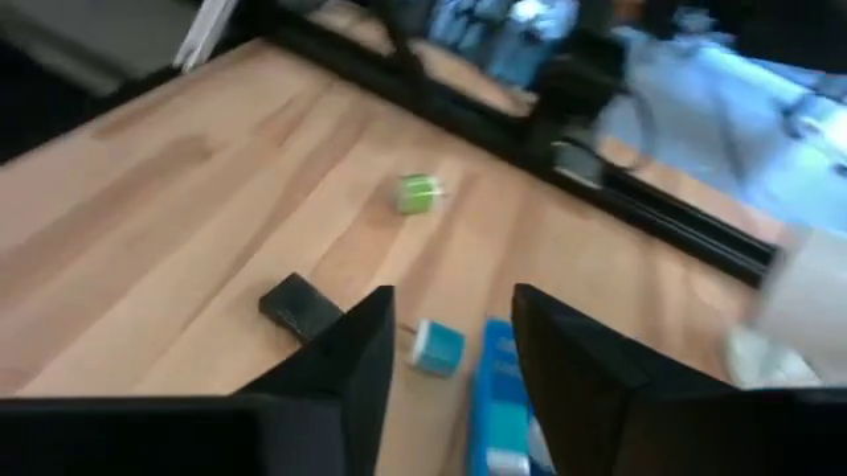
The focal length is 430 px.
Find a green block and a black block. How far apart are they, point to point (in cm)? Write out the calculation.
Green block: pixel (421, 193), depth ≈ 39.5 cm
Black block: pixel (302, 307), depth ≈ 29.4 cm
Offset in the image plane ≈ 11.9 cm
Depth offset = 39.5 - 29.4 = 10.1 cm
Total distance = sqrt(offset in the image plane^2 + depth offset^2) = sqrt(11.9^2 + 10.1^2) = 15.6 cm
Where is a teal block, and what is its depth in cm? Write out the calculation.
Location: (434, 347)
Opposite edges: (431, 373), (445, 325)
Apparent size = sqrt((445 - 431)^2 + (373 - 325)^2) = 50 px
Actual size ≈ 3.5 cm
Distance from the camera = focal length * actual size / apparent size = 430 * 3.5 / 50 = 30.1 cm
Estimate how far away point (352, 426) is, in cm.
6.5
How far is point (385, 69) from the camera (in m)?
0.523
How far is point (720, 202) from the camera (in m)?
0.577
